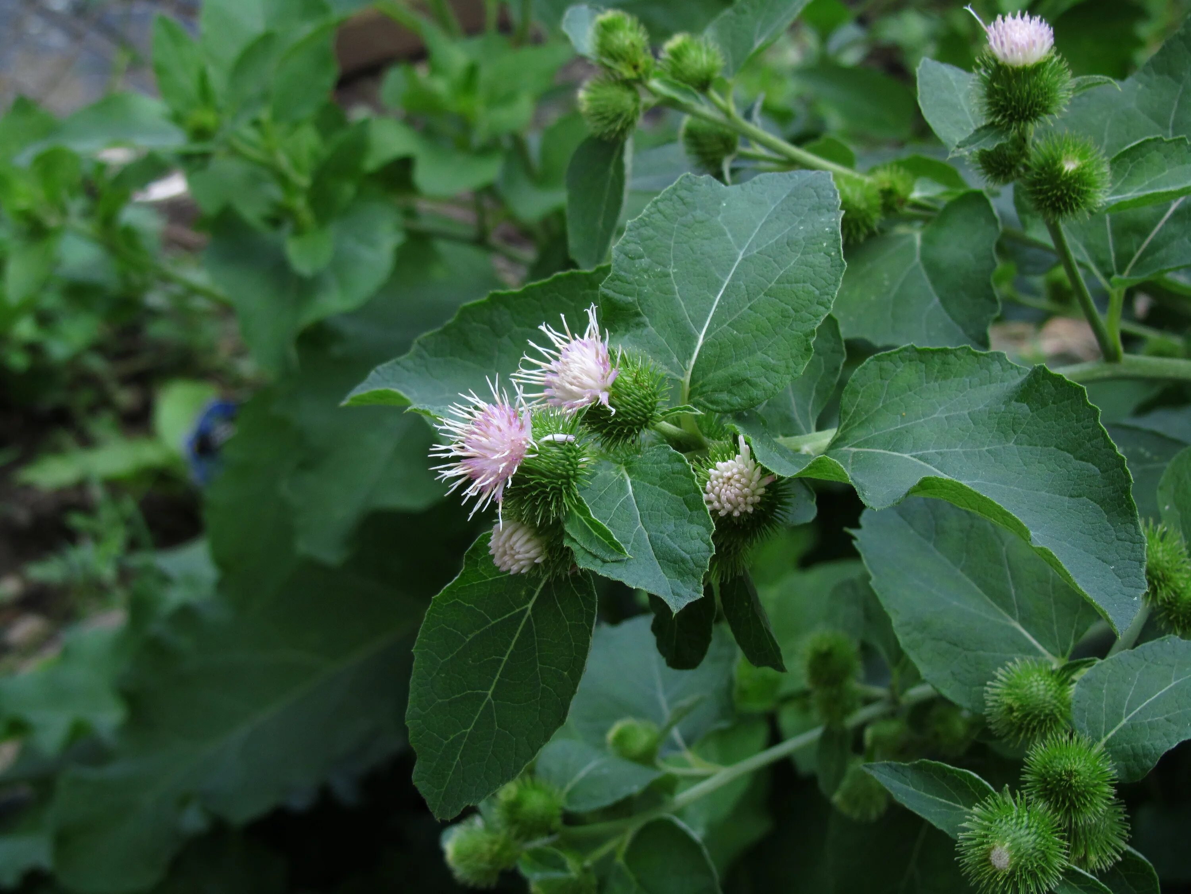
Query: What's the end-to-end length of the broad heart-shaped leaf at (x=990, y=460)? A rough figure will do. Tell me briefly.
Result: Around 8 cm, longest side.
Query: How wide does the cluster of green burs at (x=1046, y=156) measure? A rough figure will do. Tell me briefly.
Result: 3 cm or so.
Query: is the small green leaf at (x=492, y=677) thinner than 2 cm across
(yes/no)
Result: No
